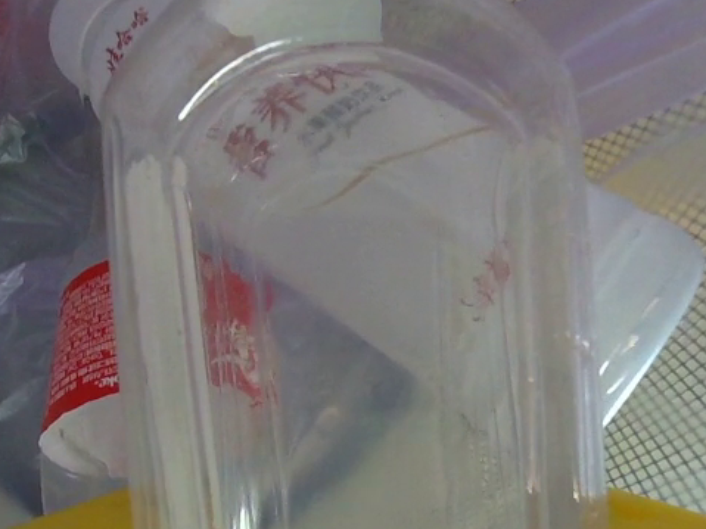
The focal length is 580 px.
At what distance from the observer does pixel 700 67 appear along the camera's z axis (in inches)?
4.91

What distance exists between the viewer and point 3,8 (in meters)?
0.189

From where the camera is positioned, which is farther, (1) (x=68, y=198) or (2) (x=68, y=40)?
(1) (x=68, y=198)

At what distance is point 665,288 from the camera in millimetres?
115

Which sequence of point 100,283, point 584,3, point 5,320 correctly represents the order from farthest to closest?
point 5,320 → point 100,283 → point 584,3

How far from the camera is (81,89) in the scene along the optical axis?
19.2cm

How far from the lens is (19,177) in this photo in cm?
26.8

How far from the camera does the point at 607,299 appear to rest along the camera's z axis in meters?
0.114

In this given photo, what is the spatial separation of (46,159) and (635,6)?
9.79 inches

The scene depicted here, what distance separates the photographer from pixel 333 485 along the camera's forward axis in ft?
0.198

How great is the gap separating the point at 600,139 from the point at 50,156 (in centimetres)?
23.5

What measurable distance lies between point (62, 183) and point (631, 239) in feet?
0.812

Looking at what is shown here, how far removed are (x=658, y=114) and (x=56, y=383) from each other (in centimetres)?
17.3

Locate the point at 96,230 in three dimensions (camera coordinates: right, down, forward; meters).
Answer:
(-0.118, -0.015, 0.274)

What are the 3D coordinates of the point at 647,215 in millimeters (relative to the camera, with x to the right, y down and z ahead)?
(62, -10, 119)

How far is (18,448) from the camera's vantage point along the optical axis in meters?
0.256

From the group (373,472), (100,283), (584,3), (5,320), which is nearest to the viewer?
(373,472)

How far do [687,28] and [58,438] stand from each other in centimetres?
17.9

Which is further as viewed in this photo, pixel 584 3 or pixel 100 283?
pixel 100 283

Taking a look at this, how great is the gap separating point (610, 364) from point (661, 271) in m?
0.022

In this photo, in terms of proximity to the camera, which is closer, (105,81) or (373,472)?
(373,472)

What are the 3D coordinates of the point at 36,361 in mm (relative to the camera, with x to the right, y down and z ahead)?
(-140, 43, 262)

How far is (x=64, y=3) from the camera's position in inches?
7.33
